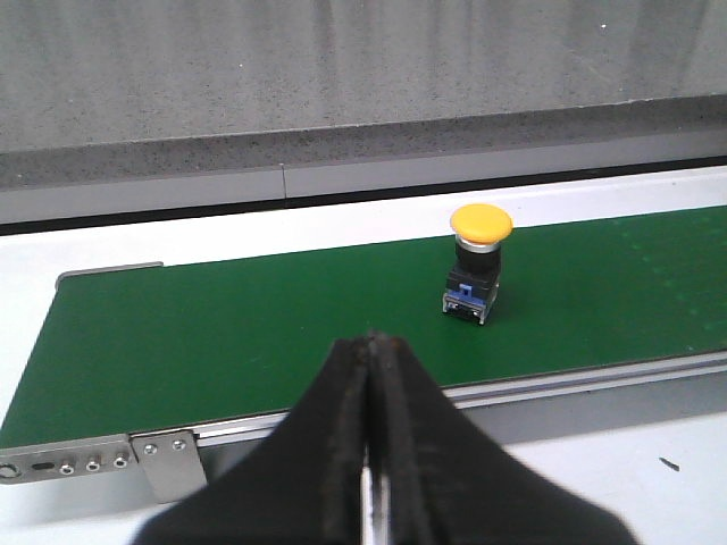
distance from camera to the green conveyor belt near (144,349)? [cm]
36.7 centimetres
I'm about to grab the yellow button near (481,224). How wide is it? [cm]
3.7 centimetres
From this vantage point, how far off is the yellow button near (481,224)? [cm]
34.3 centimetres
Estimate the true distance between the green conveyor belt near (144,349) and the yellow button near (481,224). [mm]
232 millimetres
